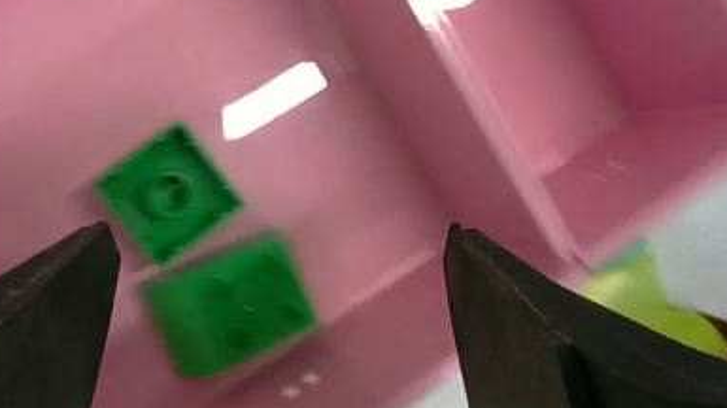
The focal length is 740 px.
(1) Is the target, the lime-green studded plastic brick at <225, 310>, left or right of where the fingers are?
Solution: Left
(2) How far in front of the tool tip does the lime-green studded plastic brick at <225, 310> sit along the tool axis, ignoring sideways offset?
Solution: Approx. 0.9 in
